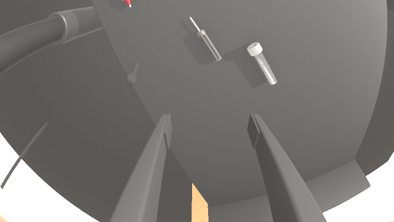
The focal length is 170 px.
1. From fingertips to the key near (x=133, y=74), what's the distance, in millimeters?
Approx. 318 millimeters
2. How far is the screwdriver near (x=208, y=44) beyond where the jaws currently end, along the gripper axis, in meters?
Approx. 0.25 meters
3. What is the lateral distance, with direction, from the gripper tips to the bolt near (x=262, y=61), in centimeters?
Right: 13 centimeters
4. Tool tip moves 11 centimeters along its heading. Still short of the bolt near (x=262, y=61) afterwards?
Yes
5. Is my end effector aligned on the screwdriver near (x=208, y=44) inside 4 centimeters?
Yes
